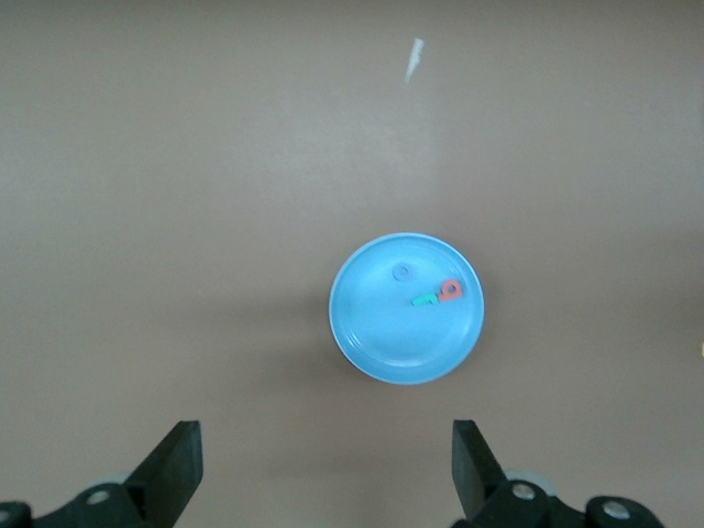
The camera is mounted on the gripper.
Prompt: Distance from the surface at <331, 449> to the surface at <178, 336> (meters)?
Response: 0.262

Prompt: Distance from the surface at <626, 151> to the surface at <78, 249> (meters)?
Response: 0.724

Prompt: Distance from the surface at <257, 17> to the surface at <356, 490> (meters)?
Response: 0.641

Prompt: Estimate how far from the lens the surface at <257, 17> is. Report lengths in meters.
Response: 0.519

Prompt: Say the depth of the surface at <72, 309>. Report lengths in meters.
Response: 0.566

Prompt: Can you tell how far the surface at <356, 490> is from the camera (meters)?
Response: 0.603

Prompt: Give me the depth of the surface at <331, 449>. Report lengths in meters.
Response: 0.595

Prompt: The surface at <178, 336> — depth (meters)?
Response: 0.572

